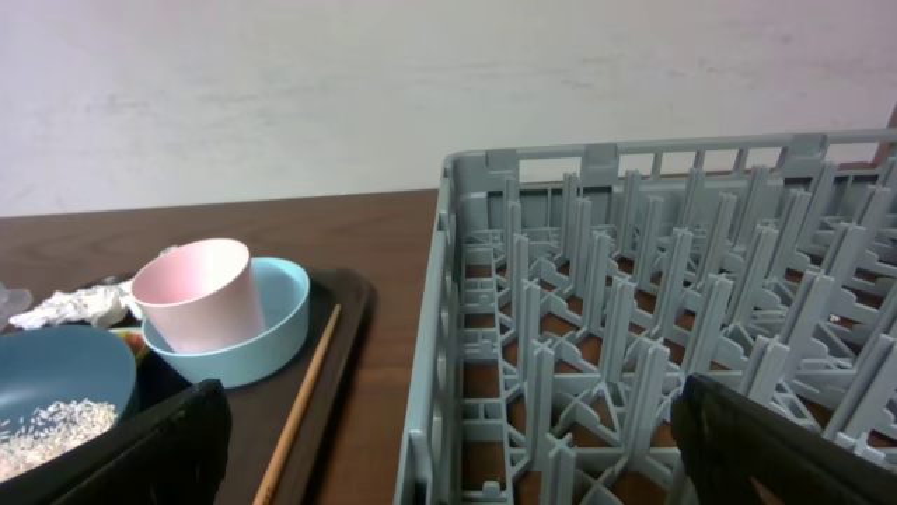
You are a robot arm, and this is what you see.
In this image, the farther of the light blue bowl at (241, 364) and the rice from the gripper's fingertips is the rice.
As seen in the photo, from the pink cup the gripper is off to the right.
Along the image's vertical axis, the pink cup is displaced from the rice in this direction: up.
